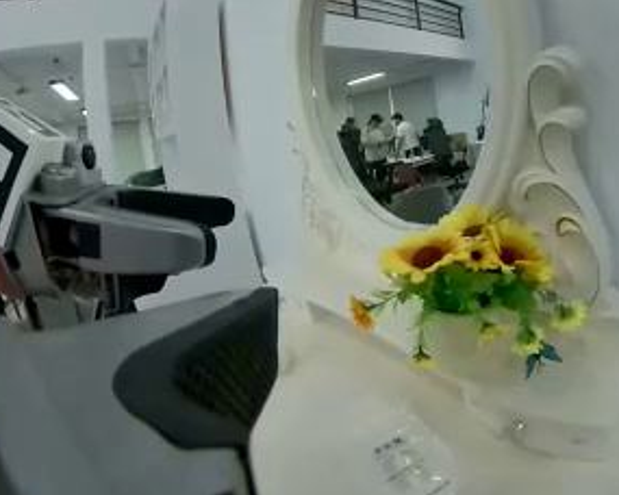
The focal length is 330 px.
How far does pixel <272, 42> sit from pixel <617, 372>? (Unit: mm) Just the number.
1080
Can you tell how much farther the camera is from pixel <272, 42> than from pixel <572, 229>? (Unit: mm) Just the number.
625
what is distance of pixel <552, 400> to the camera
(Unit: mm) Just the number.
264
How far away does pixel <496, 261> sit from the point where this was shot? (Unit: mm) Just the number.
282
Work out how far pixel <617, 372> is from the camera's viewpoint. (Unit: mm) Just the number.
243
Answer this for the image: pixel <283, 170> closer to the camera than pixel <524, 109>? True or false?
False
